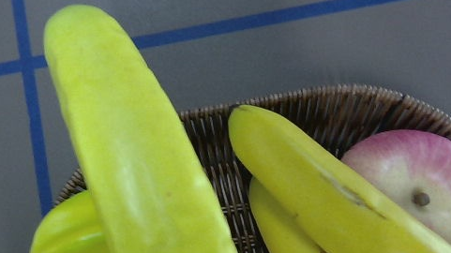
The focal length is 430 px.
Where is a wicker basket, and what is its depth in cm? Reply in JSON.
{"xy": [339, 115], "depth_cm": 29.3}
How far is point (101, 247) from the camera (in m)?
0.252
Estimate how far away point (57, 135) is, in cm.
33.6
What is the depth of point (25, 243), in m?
0.331
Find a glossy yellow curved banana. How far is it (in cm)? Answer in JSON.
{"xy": [172, 252], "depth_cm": 13.5}
